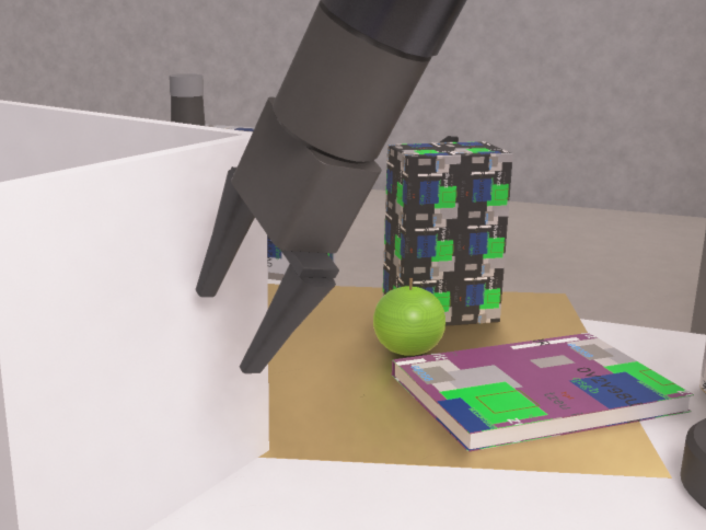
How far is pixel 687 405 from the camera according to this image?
0.67 m

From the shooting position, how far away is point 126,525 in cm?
49.3

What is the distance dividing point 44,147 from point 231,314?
22.3 cm

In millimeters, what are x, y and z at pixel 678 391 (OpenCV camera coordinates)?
(247, 96, 675)

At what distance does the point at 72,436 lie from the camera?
0.45 m

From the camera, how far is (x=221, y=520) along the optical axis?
0.52 meters

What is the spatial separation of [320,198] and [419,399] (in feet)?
1.02

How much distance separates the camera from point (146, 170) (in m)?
0.46

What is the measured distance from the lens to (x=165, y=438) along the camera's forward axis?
1.667 feet

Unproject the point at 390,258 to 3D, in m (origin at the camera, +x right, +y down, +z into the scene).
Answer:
(0.036, -0.006, 0.843)

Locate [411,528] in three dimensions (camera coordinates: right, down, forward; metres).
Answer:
(0.035, 0.157, 0.520)

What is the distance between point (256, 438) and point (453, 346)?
257 mm

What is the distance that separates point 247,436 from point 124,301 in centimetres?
16.0

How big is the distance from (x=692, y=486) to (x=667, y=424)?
0.10 metres

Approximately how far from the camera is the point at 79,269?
16.91 inches

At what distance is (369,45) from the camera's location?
37.2cm

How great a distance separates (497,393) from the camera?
0.66 meters
